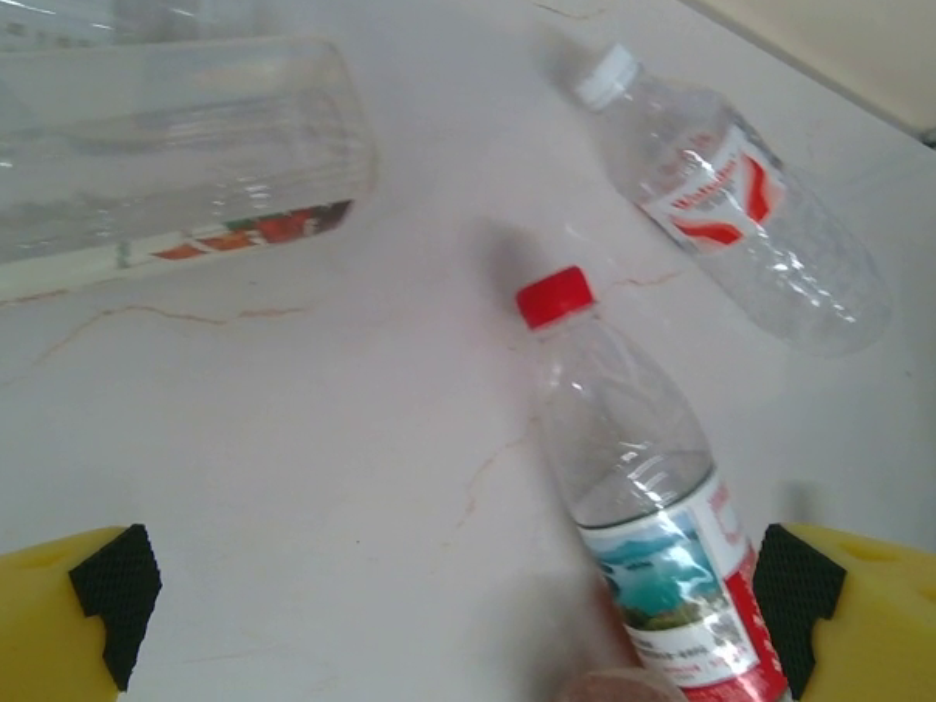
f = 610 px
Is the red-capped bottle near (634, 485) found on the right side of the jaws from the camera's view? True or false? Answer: true
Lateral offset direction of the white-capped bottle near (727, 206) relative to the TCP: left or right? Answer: right
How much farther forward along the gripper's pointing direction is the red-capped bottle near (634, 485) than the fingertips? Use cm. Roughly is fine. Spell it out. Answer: twelve centimetres
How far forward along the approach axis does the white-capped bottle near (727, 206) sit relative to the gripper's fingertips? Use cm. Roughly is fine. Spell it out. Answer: twenty-four centimetres
